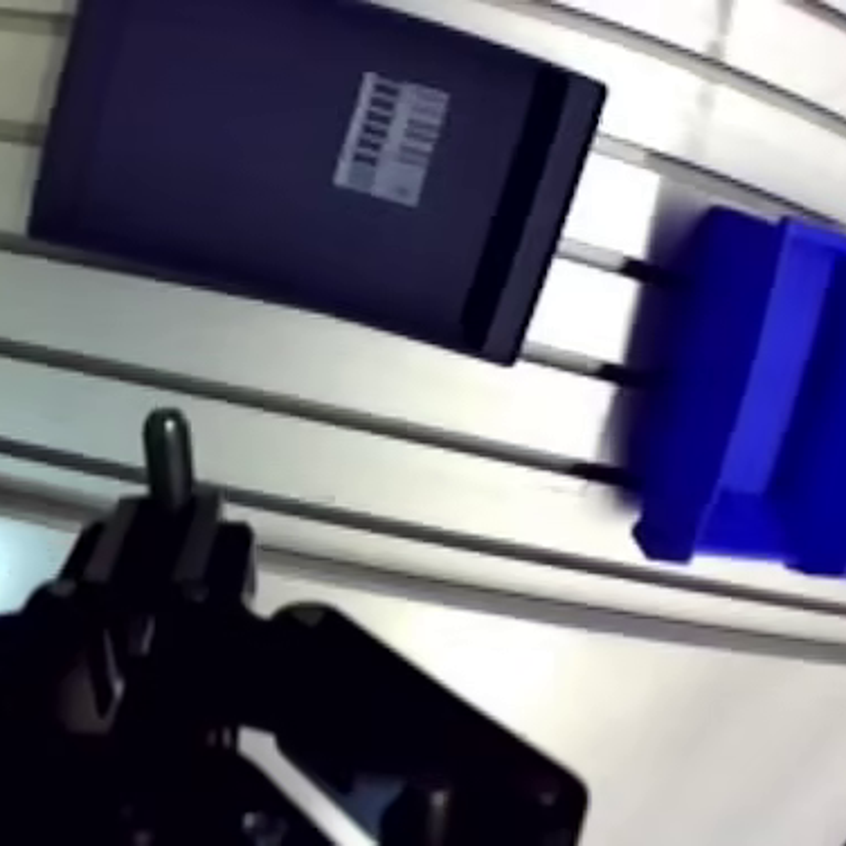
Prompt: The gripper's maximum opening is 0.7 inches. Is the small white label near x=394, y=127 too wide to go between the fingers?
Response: yes

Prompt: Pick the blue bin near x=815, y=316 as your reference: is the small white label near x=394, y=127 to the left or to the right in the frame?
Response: left

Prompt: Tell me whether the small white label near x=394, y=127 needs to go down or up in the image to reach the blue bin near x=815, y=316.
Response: down

